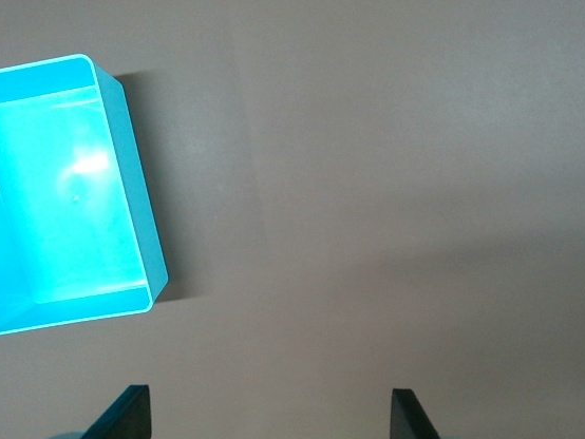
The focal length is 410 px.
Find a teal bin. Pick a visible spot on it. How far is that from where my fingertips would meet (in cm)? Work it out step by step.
Where the fingertips would meet: pixel (271, 412), depth ≈ 16.4 cm
Teal bin: pixel (144, 217), depth ≈ 58.0 cm
Forward = object depth − fingertip depth = 58.0 − 16.4 = 41.6 cm
Right of the fingertips ≈ -20.7 cm
Down from the fingertips ≈ -11.9 cm
Distance = √(forward² + right² + down²) = √(41.6² + (-20.7)² + (-11.9)²) = 48.0 cm
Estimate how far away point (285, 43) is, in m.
0.554
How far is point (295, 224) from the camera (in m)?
0.611
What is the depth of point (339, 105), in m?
0.572
